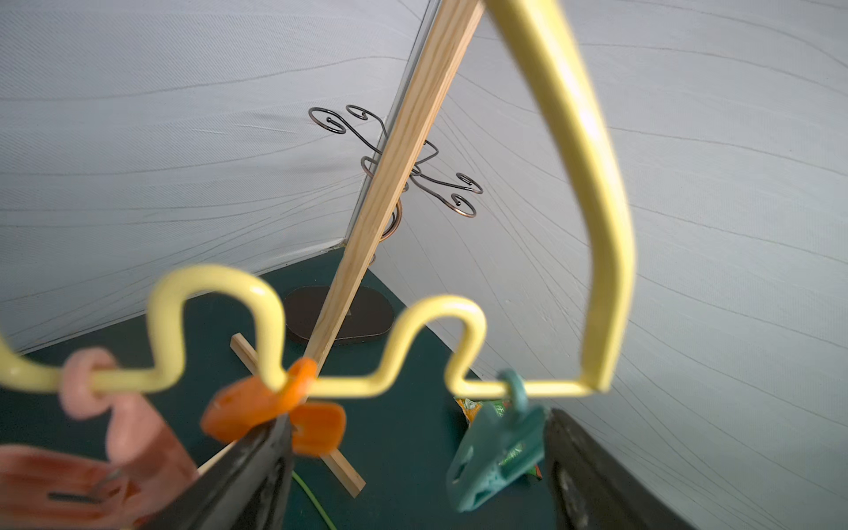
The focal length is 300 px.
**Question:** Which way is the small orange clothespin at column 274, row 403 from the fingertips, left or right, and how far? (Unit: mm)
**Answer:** Left 41mm

